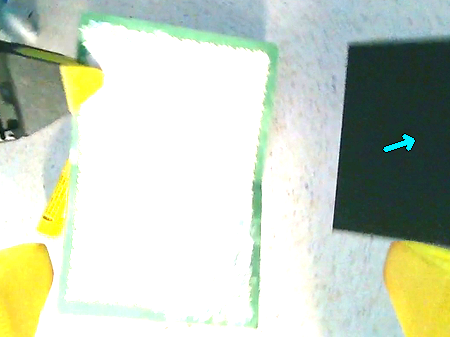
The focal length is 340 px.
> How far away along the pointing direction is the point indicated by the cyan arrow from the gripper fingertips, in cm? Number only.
17.5
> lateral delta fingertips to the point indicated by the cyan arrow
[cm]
16.2 right
